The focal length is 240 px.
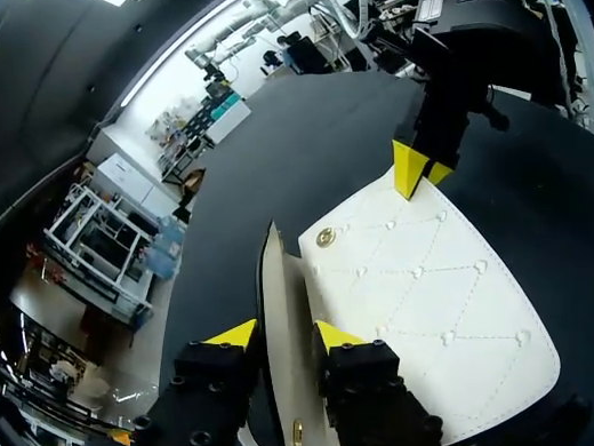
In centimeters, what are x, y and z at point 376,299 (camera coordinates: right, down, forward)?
(5.1, 4.7, 14.2)

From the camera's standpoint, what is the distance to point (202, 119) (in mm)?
4630

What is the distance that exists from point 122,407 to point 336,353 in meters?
3.62

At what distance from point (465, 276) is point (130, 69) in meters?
6.31

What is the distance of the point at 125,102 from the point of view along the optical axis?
4.28m

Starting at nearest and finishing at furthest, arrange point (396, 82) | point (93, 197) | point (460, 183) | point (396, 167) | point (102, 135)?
point (396, 167), point (460, 183), point (396, 82), point (93, 197), point (102, 135)

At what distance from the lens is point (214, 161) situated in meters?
1.09

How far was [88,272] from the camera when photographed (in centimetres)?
224.0

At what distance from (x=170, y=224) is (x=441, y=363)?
13.017 ft

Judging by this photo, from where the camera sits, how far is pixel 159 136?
4953 mm

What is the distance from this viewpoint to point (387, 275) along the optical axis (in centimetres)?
14.7

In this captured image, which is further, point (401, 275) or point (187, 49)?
point (187, 49)

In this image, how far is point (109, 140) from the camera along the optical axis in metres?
4.11

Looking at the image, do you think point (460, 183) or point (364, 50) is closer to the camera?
point (460, 183)

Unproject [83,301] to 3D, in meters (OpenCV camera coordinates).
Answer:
(-2.818, 0.990, 2.143)

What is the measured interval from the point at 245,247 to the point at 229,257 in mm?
40

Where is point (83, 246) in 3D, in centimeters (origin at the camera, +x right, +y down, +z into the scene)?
(-297.1, 27.2, 239.6)

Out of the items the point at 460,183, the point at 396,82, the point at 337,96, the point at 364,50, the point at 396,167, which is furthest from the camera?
the point at 364,50

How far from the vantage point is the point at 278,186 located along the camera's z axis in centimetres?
44.7

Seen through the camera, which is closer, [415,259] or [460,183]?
[415,259]

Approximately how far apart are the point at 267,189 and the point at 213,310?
252 mm

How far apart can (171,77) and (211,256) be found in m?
5.87

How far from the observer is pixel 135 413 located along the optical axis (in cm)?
158.6
